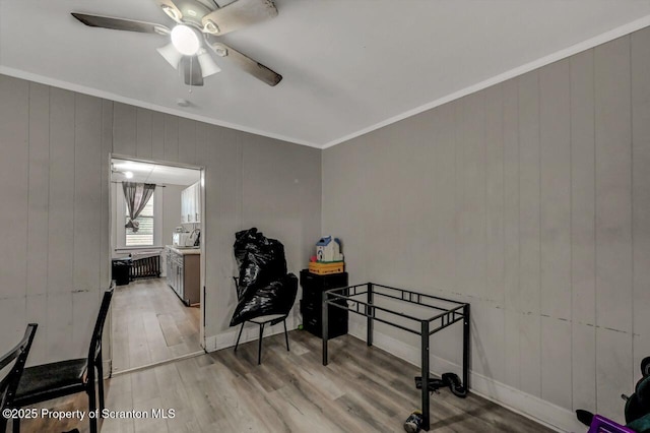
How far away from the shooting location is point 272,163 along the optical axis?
3.65m

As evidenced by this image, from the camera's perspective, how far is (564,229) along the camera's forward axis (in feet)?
6.33

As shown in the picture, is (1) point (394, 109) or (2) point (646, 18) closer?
(2) point (646, 18)

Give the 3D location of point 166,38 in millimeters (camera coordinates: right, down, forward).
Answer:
(-1036, -1162, 1822)

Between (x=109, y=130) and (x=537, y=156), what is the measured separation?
3628 mm

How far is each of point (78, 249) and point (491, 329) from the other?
358 centimetres

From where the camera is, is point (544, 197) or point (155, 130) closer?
point (544, 197)

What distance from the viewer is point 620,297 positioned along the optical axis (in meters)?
1.72

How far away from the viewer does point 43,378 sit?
1.64m

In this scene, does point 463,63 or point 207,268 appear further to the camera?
point 207,268

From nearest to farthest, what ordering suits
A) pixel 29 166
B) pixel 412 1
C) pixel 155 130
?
pixel 412 1 < pixel 29 166 < pixel 155 130

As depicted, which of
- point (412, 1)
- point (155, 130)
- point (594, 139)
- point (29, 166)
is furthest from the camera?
point (155, 130)

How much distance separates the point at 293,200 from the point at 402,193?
1521 millimetres

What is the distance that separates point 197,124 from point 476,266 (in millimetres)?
3151

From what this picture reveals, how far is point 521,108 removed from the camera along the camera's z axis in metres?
2.14

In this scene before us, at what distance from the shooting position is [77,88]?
244 cm

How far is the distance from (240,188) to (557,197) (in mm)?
3017

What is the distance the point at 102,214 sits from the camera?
2.56 m

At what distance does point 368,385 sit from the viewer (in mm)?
2434

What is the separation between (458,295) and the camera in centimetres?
250

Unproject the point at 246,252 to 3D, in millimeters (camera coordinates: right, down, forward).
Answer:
(-894, 410, 3176)

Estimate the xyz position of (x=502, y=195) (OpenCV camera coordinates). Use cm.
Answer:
(142, -17, 224)

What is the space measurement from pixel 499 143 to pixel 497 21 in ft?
3.00
